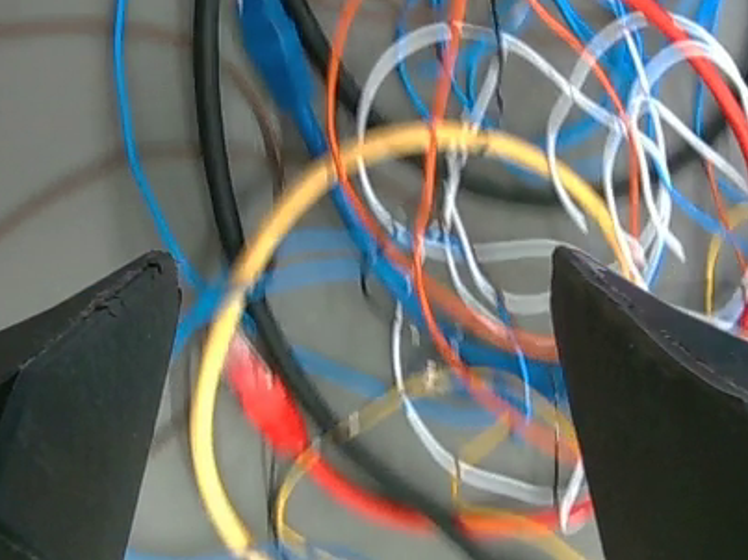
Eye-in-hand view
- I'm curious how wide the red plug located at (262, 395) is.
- I'd say 1.3 cm.
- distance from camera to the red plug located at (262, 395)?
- 21.7 cm from the camera.
